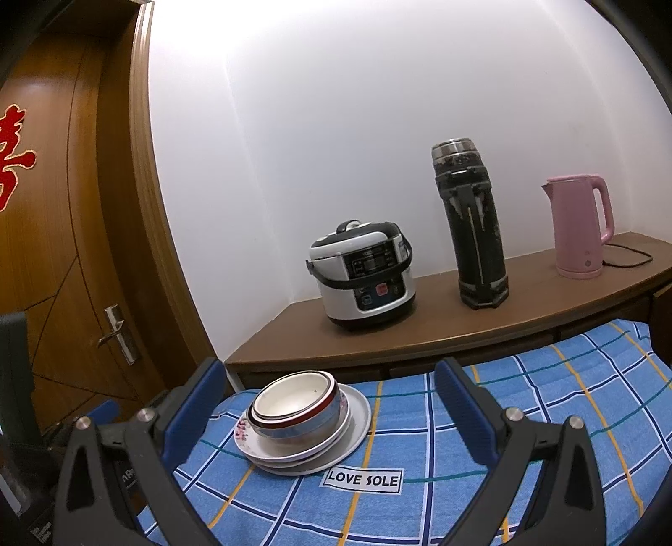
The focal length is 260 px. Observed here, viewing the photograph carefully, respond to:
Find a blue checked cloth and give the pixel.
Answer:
(554, 392)

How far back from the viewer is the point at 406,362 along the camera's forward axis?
1.422 ft

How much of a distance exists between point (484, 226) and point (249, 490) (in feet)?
1.852

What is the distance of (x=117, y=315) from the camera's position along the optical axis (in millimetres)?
494

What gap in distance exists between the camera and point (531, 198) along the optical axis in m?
0.580

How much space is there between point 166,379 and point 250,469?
423mm

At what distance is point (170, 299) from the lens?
459 millimetres

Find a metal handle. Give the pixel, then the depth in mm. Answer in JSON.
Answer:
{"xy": [120, 334], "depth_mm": 488}

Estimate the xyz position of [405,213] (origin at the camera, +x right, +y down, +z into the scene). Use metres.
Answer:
(0.234, -0.222, 0.725)

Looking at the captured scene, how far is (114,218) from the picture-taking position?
0.458 metres

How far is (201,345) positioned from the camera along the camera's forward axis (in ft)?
1.666

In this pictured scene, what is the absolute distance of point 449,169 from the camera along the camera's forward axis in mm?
396

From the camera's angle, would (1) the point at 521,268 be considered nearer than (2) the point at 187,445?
No

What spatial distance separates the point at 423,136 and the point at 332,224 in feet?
1.330

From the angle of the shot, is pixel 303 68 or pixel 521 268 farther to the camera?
pixel 303 68

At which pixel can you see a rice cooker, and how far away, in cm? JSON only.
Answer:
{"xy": [363, 277], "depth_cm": 47.6}

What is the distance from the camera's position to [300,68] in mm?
647

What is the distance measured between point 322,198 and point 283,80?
0.476 meters

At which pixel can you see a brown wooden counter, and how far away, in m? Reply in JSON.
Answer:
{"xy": [420, 336], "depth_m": 0.434}

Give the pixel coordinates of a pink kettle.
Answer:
(582, 227)

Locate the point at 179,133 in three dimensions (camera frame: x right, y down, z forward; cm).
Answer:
(-39.0, -40.5, 50.7)

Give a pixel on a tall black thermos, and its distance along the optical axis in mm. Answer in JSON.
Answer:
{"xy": [473, 227], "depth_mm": 389}
